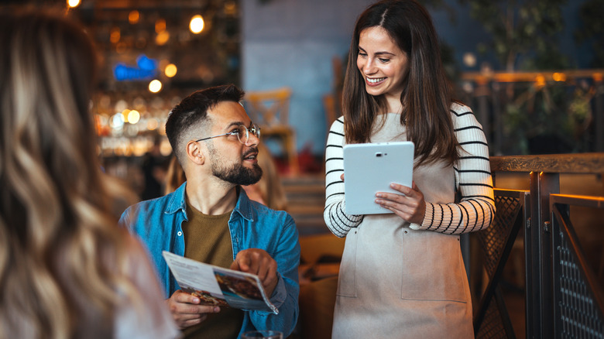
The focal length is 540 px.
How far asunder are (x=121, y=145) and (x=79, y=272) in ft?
40.7

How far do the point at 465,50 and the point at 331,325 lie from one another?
296 inches

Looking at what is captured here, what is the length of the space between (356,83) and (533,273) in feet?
2.95

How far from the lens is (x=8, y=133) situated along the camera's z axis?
973 millimetres

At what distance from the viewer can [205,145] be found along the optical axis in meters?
2.18

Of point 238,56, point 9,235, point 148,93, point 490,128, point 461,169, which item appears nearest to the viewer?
point 9,235

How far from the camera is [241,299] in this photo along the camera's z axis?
1515 mm

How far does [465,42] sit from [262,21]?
3.40m

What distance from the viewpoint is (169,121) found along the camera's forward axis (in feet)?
7.64

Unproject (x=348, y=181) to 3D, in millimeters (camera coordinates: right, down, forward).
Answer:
(145, 37, 1674)

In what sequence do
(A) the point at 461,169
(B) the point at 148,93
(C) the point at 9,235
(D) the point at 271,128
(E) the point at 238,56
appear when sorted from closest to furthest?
(C) the point at 9,235 → (A) the point at 461,169 → (D) the point at 271,128 → (E) the point at 238,56 → (B) the point at 148,93

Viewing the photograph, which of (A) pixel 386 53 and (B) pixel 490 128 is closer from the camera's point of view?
(A) pixel 386 53

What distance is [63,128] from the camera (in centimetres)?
99

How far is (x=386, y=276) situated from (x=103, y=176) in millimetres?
1030

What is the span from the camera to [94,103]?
3.91 ft

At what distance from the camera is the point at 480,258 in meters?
5.32

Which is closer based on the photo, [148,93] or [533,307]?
[533,307]

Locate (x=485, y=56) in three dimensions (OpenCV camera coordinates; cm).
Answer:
(302, -186, 894)

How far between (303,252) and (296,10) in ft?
21.0

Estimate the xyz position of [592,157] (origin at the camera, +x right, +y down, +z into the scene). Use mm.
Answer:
(690, -28, 1288)

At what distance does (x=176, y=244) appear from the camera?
6.71ft

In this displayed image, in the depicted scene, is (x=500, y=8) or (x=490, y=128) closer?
(x=490, y=128)

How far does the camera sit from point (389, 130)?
6.37 ft
